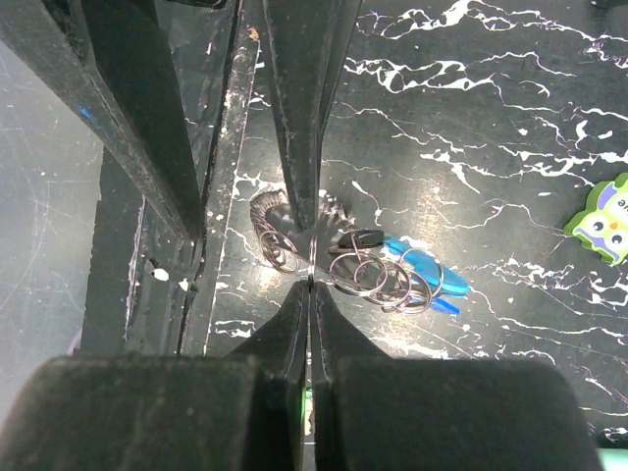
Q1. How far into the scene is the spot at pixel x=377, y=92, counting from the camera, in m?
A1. 0.360 m.

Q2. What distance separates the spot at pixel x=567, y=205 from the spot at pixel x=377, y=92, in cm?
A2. 20.2 cm.

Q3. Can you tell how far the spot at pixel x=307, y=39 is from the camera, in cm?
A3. 7.5 cm.

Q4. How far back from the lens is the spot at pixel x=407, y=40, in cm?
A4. 35.0 cm.

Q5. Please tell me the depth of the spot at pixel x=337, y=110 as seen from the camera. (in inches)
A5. 14.5 in.

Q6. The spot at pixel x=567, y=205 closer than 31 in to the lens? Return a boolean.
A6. True

